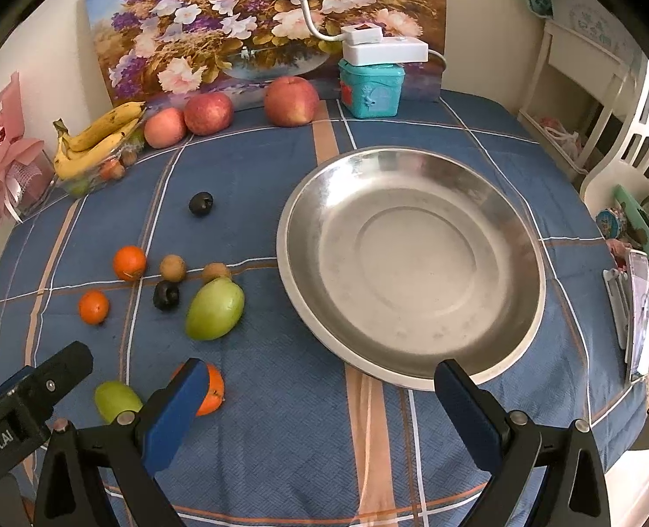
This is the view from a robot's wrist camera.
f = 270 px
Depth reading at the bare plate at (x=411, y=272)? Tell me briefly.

The bare plate at (x=411, y=272) sits about 8.5 inches away.

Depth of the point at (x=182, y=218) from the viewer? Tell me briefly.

Looks like 10.1 inches.

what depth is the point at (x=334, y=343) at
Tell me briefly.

Estimated at 6.1 inches.

